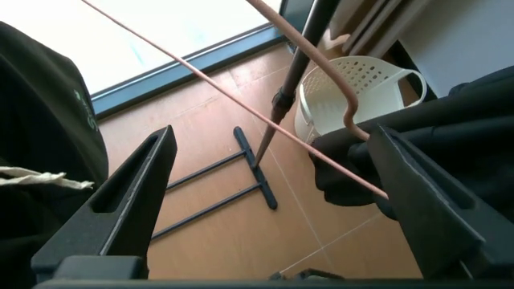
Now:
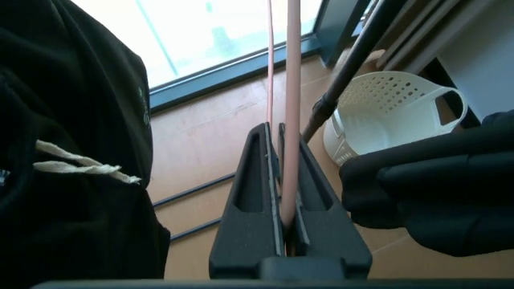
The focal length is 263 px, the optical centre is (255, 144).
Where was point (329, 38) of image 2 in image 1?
[295, 24]
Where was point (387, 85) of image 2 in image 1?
[353, 70]
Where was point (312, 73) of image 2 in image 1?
[280, 61]
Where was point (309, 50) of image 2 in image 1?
[274, 38]
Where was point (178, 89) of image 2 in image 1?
[142, 85]
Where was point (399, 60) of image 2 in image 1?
[363, 44]
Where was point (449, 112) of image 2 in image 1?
[412, 93]
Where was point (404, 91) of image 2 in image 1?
[369, 74]
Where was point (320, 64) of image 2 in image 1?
[287, 51]
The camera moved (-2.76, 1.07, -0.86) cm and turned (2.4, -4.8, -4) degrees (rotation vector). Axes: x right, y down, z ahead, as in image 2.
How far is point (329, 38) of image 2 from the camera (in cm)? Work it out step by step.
In image 1: (295, 24)
Lens distortion: small
With the camera's turn undone = (295, 24) rotated by (-2.4, 4.8, 4) degrees = (325, 39)
Parallax in x = 325 − 329 = -4 px, too small to triangulate
Estimated depth ≈ 126.4 cm
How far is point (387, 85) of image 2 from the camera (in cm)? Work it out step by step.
In image 1: (353, 70)
Lens distortion: small
With the camera's turn undone = (353, 70) rotated by (-2.4, 4.8, 4) degrees = (383, 87)
Parallax in x = 383 − 387 = -4 px, too small to triangulate
Estimated depth ≈ 110.5 cm
